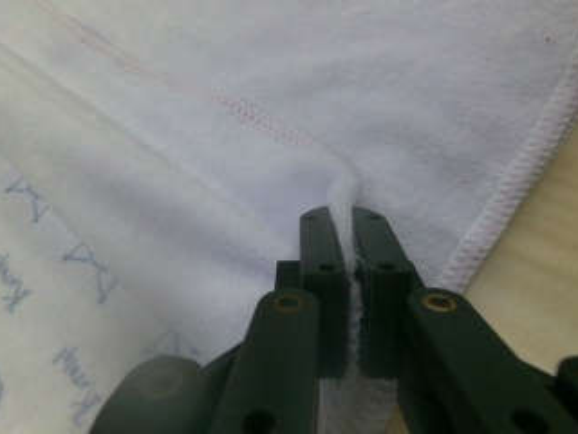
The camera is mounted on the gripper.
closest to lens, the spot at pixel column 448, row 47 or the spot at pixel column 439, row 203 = The spot at pixel column 439, row 203
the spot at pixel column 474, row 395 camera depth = 5 centimeters
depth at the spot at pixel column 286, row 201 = 13 centimeters
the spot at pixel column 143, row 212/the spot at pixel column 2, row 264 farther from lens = The spot at pixel column 2, row 264
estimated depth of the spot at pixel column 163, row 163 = 16 centimeters
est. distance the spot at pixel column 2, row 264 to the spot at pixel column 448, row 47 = 19 centimeters
